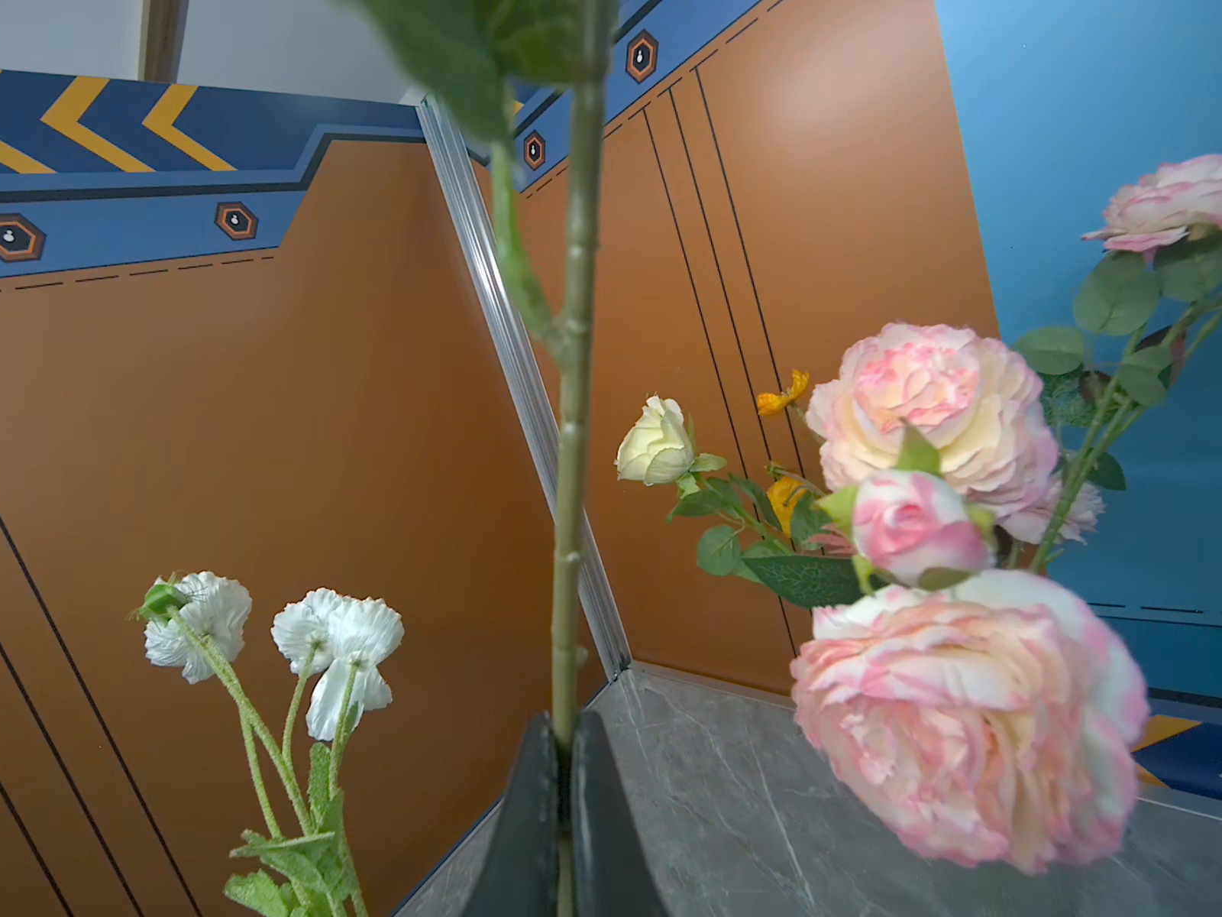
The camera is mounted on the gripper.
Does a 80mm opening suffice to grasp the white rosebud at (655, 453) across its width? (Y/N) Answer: Y
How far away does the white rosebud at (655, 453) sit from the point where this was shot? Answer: 40.0cm
